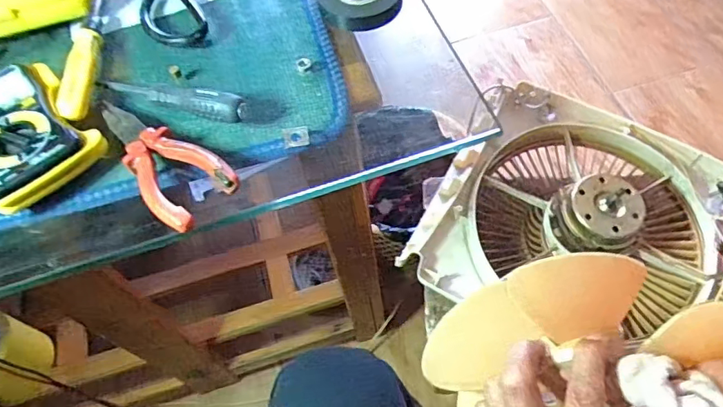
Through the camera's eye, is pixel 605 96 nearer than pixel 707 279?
No

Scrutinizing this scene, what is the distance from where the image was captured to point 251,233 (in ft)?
2.868

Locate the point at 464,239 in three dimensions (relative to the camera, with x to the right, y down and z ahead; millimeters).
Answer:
(123, 43, 612)

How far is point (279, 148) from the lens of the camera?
1.242ft

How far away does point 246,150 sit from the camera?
0.379m

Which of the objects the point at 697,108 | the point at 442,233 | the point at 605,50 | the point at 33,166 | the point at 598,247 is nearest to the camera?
the point at 33,166

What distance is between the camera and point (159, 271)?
0.715m

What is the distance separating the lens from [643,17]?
1390 mm

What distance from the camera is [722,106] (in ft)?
3.941

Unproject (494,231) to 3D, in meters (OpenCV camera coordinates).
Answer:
(0.166, 0.035, 0.640)

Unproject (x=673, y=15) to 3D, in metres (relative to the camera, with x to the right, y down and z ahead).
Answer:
(0.856, -0.515, 1.383)

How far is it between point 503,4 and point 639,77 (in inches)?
16.78

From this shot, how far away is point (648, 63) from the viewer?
1305mm

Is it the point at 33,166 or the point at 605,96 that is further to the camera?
the point at 605,96

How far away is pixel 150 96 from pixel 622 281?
35.4 cm

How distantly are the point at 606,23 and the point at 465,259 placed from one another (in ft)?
3.694

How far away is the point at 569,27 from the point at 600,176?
1.010 meters

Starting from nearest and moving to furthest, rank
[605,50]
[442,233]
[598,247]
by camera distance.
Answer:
[598,247] < [442,233] < [605,50]

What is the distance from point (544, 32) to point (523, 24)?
0.065 m

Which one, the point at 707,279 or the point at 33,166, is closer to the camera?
the point at 33,166

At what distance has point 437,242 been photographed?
1.975ft

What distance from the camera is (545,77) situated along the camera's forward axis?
1.305 metres

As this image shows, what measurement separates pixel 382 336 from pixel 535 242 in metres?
0.412
